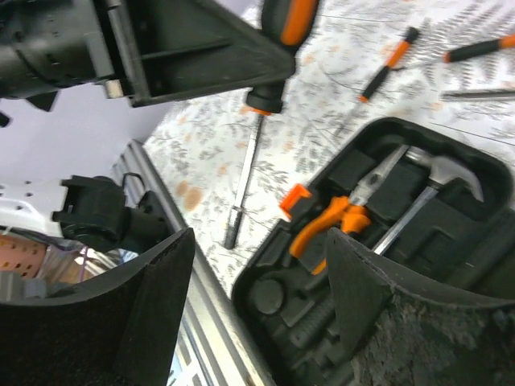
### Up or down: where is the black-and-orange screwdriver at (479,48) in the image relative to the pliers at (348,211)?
Up.

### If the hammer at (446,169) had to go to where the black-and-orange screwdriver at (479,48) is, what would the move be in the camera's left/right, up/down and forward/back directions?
2.1 inches right, 4.6 inches up, 1.4 inches forward.

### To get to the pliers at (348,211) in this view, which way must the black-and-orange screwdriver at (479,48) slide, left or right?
Left.

